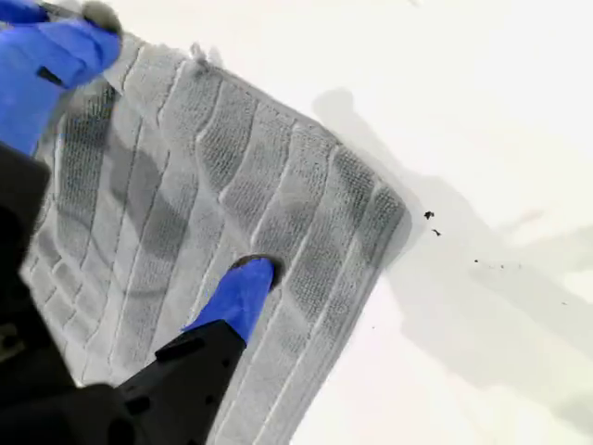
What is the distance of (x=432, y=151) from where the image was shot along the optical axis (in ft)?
0.54

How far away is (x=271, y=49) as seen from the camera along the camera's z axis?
0.599ft

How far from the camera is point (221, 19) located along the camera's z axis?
7.53 inches

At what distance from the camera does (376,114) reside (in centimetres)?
17.0

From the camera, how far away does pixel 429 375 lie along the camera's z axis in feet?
0.62

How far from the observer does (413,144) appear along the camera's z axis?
0.17 meters

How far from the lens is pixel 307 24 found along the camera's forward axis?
0.17 meters
